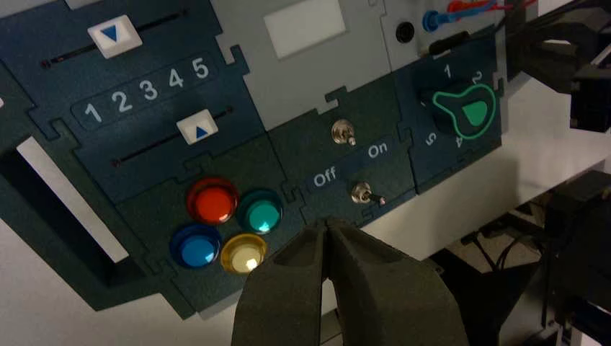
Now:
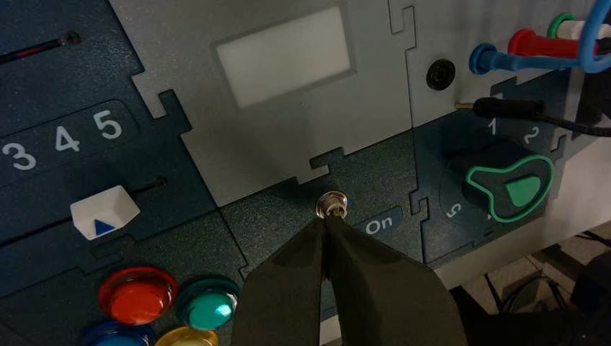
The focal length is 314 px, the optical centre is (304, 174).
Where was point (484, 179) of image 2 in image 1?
[446, 102]
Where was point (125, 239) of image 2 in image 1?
[205, 155]
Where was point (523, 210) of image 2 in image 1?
[479, 130]
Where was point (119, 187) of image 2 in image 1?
[206, 110]
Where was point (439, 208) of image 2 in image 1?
[419, 137]
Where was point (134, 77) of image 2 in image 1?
[216, 36]
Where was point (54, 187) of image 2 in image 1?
[165, 112]
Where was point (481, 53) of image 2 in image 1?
[429, 17]
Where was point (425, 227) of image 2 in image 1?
[412, 153]
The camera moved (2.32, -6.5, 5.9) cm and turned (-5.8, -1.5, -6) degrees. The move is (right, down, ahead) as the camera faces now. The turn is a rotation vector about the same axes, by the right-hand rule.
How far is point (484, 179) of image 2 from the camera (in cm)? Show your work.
Match in image 1: (446, 102)
Lens distortion: small
Without the rotation = (446, 102) rotated by (5.8, 1.5, 6) degrees = (469, 83)
Parallax in y = 83 - 179 = -96 px
Pixels from centre = 83 - 174 = -91 px
Depth = (focal length × move down - pixels from centre × move ahead) / parallax = (314 × (-6.5) - (-91) × 5.9) / (-96) = (-2041 - (-536.9)) / (-96) = -1504.1 / (-96) = 15.7 cm
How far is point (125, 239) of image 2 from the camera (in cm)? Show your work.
Match in image 1: (205, 155)
Lens distortion: small
Without the rotation = (205, 155) rotated by (5.8, 1.5, 6) degrees = (217, 113)
Parallax in y = 113 - 239 = -126 px
Pixels from centre = 113 - 174 = -61 px
Depth = (focal length × move down - pixels from centre × move ahead) / parallax = (314 × (-6.5) - (-61) × 5.9) / (-126) = (-2041 - (-359.9)) / (-126) = -1681.1 / (-126) = 13.3 cm
